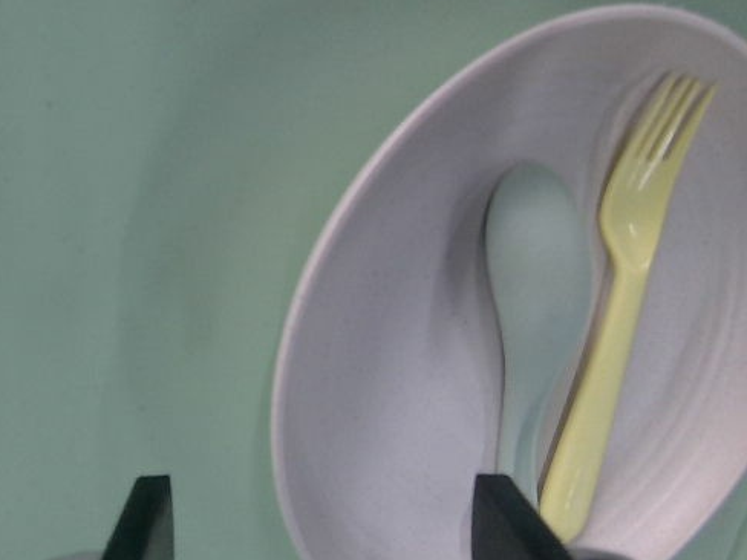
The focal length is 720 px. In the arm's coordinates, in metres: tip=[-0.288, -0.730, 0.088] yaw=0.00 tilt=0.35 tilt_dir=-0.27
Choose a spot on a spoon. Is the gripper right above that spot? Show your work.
Spoon: at (539, 250)
Where the gripper would land: (247, 416)
Offset right in the image ≈ 0.089 m
Offset up in the image ≈ 0.046 m
Image right, in the arm's axes = (cos(yaw), sin(yaw)) = (cos(0.00), sin(0.00)) = (1.000, 0.000)
Image up, in the arm's axes = (-sin(yaw), cos(yaw)) = (0.000, 1.000)
Move = offset right × image right + offset up × image up = 0.089 × (1.000, 0.000) + 0.046 × (0.000, 1.000) = (0.089, 0.046) m
New position = tip + move = (-0.288, -0.730) + (0.089, 0.046) = (-0.199, -0.684) m
Distance to move = √(0.089² + 0.046²) = 0.100 m
Lined up (within 0.02 m)? 0.100 ≥ 0.02, so no
